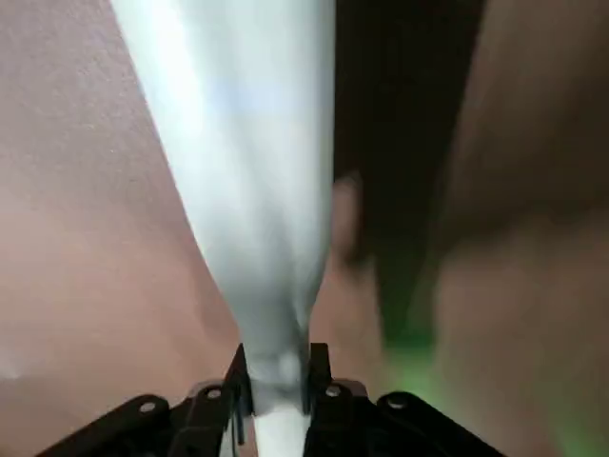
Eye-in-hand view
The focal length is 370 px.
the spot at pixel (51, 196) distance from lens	180 millimeters.
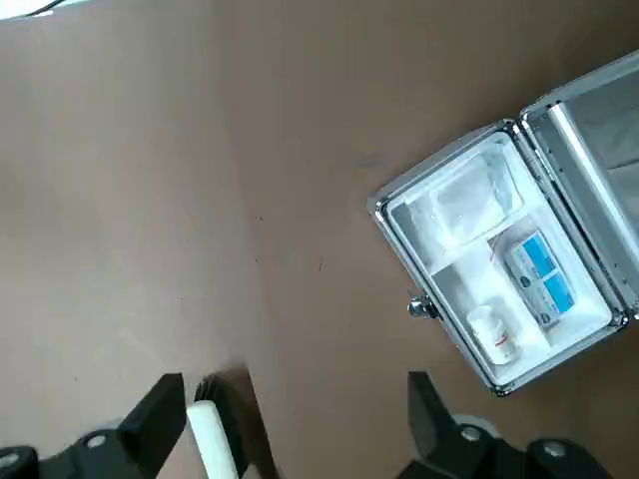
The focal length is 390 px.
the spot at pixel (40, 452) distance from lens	560 millimeters.
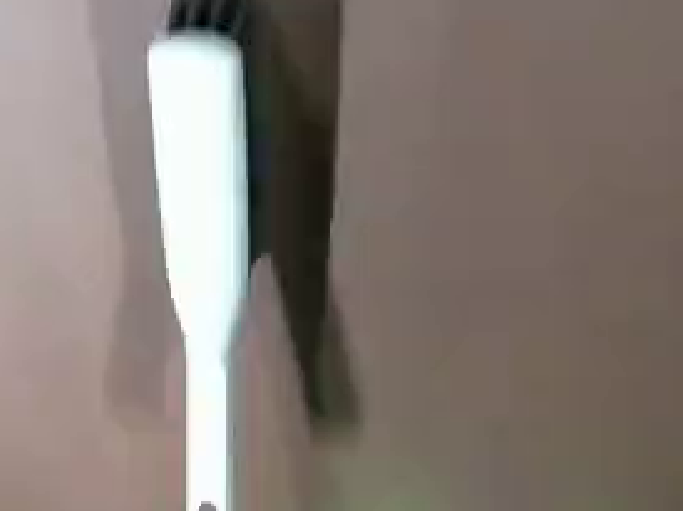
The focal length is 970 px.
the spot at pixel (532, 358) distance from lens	530 millimeters.
